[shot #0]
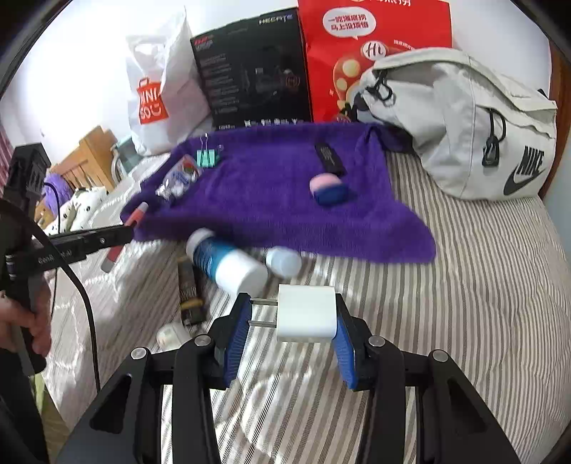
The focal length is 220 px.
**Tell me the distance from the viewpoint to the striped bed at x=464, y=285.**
about 15.1 cm

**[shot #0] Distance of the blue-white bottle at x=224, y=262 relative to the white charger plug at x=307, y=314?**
about 9.1 cm

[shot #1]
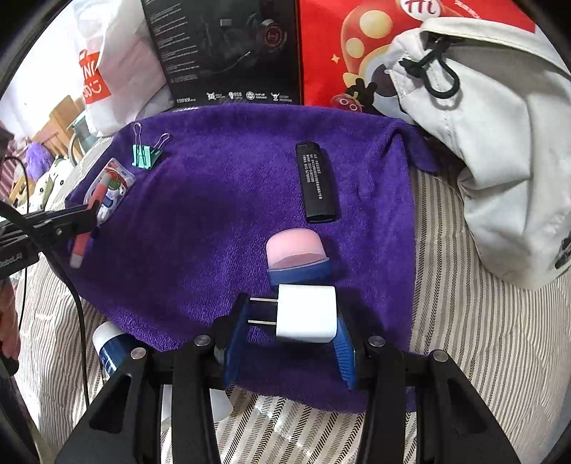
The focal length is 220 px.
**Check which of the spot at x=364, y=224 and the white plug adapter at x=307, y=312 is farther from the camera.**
the spot at x=364, y=224

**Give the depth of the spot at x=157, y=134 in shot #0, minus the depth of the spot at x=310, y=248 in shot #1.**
24.2 cm

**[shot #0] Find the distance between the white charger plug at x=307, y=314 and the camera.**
about 9.9 cm

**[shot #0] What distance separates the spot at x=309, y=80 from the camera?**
about 28.6 cm

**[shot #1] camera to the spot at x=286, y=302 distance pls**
about 10.5 cm

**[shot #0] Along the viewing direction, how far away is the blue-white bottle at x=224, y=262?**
about 16.6 cm

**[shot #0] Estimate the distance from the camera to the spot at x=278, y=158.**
about 30.2 cm

